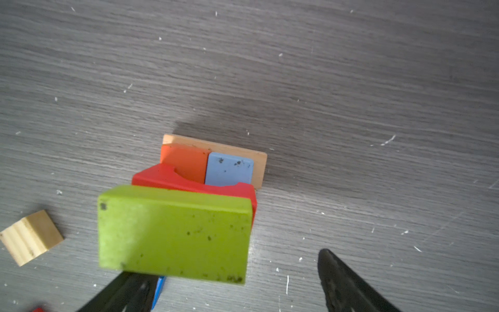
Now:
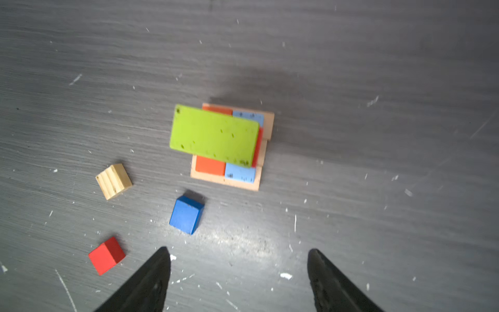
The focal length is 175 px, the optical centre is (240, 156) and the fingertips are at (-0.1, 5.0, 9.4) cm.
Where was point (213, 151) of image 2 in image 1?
[179, 266]
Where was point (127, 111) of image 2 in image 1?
[48, 134]
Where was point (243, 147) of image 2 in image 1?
[230, 255]
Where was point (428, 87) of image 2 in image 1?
[452, 127]
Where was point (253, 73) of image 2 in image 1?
[238, 92]
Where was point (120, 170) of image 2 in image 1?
[42, 222]
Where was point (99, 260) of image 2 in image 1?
out of view
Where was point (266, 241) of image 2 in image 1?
[251, 305]
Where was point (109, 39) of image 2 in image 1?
[7, 18]
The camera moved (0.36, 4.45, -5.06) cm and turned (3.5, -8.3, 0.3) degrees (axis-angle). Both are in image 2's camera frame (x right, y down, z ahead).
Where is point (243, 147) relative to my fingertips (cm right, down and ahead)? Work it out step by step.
Match in image 1: (230, 255)
Lens distortion: small
Corrected for the turn = (230, 255) rotated by (-3.5, 8.3, -0.3) degrees = (256, 270)
Shift in y = 270 − 147 = 123 px
Pixels from centre = 270 − 156 = 114 px
Depth = (focal length × move down − pixels from centre × move ahead) ÷ shift = (175 × 4.45 − 114 × (-5.06)) ÷ 123 = (778.75 − (-576.84)) ÷ 123 = 1355.59 ÷ 123 = 11.0 cm
Right of the camera = (x − centre x) × depth ÷ focal length = (243 − 240) × 11.0 ÷ 175 = 0.2 cm
Down from the camera = (y − centre y) × depth ÷ focal length = (147 − 156) × 11.0 ÷ 175 = -0.6 cm
Offset = (right, down, depth) − fingertips = (0.2, -0.6, 11.0) − (-0.1, 5.0, 9.4) = (0.3, -5.6, 1.6) cm
If I closed now, would that point be between the fingertips? no
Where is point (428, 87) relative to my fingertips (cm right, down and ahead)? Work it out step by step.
Match in image 1: (452, 127)
Lens distortion: small
Corrected for the turn = (452, 127) rotated by (-3.5, 8.3, -0.3) degrees = (525, 131)
Shift in x = 525 − 428 = 97 px
Pixels from centre = 525 − 240 = 285 px
Depth = (focal length × move right − pixels from centre × move ahead) ÷ shift = (175 × 0.36 − 285 × (-5.06)) ÷ 97 = (63 − (-1442.1)) ÷ 97 = 1505.1 ÷ 97 = 15.5 cm
Right of the camera ≈ 16.7 cm
Down from the camera ≈ -5.7 cm
Offset = (right, down, depth) − fingertips = (16.7, -5.7, 15.5) − (-0.1, 5.0, 9.4) = (16.8, -10.7, 6.1) cm
If I closed now, would that point be between the fingertips? no
